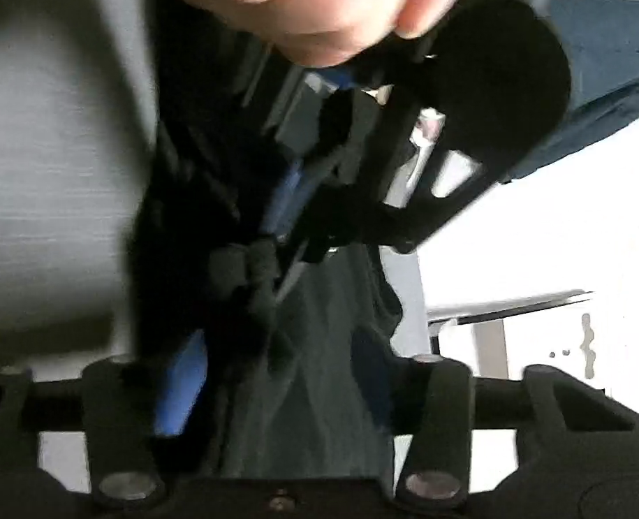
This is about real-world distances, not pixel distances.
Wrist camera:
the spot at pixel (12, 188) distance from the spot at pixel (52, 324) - 4.2 cm
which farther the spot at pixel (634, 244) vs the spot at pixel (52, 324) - The spot at pixel (634, 244)
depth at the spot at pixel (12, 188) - 13.1 cm
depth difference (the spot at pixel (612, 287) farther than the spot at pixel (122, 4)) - 138.0 cm
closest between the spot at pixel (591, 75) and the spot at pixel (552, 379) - The spot at pixel (552, 379)
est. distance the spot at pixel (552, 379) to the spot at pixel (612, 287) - 174.9 cm
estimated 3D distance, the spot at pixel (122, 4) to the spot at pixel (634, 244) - 176.4 cm
